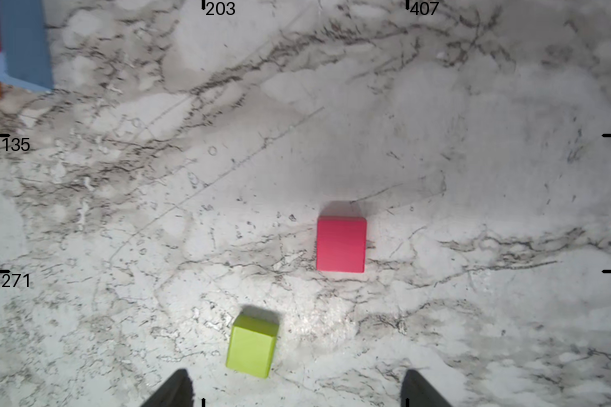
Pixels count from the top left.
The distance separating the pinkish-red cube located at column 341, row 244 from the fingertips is 88 mm.
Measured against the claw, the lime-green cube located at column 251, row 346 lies left.
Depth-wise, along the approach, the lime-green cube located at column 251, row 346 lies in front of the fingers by 70 mm.
